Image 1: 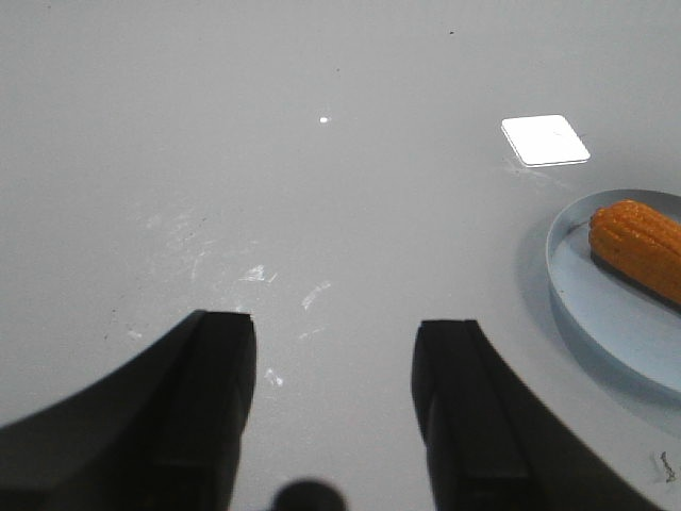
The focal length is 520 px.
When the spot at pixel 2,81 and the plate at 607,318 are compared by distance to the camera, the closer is the plate at 607,318.
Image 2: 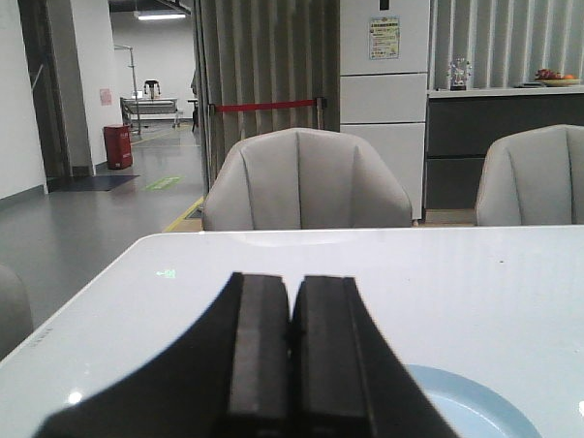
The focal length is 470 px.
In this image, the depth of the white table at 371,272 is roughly 71 cm.
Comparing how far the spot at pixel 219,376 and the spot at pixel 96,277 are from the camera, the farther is the spot at pixel 96,277.
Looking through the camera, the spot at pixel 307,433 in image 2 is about 7 cm away.
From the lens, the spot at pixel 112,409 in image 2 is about 7 cm away.
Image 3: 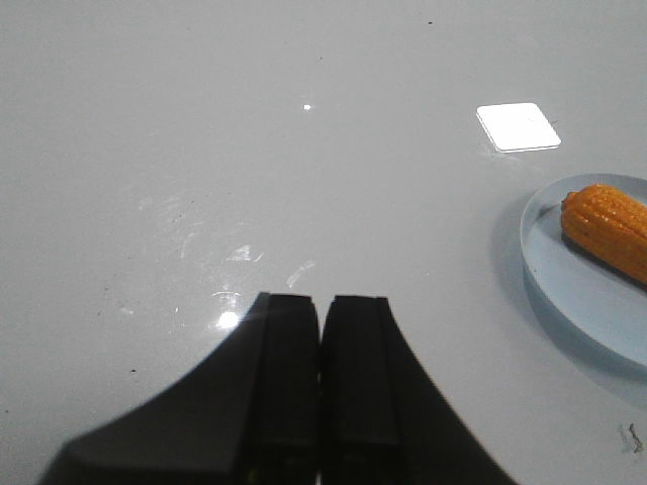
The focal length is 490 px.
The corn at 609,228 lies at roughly 37 cm from the camera.
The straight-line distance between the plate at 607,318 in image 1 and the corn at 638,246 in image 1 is 6 cm.
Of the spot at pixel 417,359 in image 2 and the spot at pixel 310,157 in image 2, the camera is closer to the spot at pixel 417,359 in image 2.
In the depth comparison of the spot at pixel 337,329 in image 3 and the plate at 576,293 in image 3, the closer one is the spot at pixel 337,329 in image 3.
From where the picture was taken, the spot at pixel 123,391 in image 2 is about 7 cm away.
